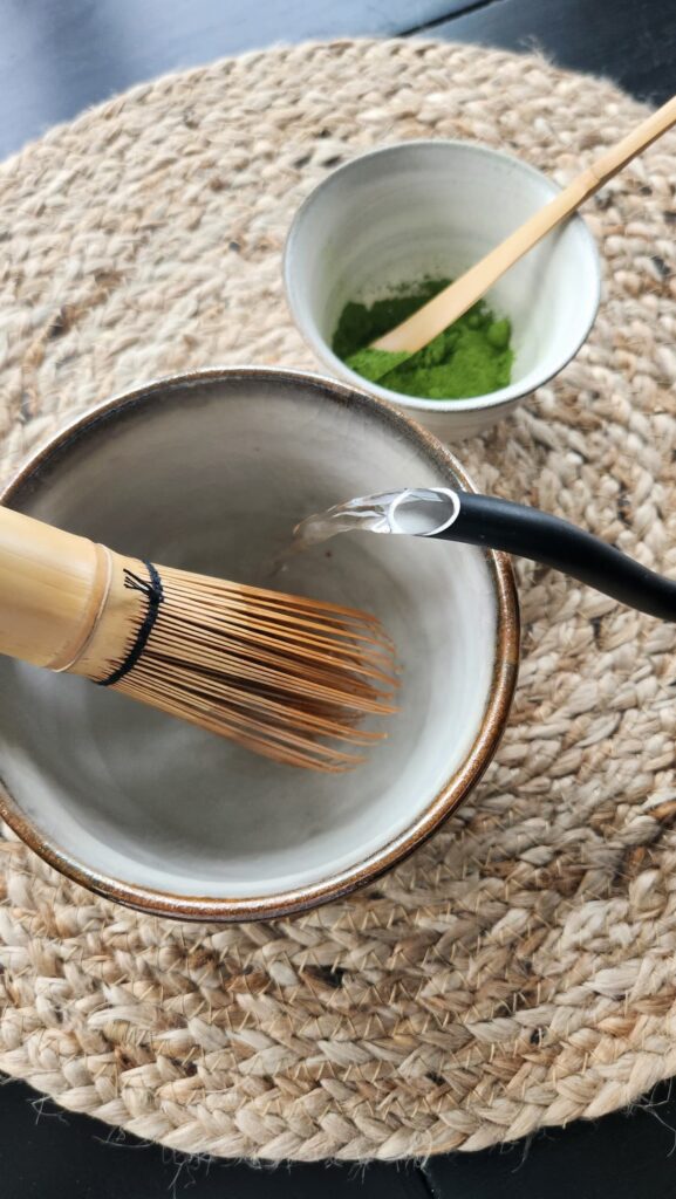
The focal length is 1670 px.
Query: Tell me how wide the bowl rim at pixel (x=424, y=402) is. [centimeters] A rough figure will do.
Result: My estimate is 8 centimeters.
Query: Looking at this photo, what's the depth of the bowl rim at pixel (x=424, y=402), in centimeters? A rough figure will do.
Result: The bowl rim at pixel (x=424, y=402) sits about 41 centimeters away.
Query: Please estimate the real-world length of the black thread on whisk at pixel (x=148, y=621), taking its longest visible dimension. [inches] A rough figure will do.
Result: Somewhere around 1 inch.
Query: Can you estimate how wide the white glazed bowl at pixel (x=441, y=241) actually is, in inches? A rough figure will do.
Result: Best guess: 3 inches.
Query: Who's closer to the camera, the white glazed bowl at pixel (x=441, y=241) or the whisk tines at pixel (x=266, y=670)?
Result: Looks like the whisk tines.
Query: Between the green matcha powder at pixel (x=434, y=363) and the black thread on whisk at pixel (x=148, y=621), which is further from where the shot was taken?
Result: The green matcha powder, I'd say.
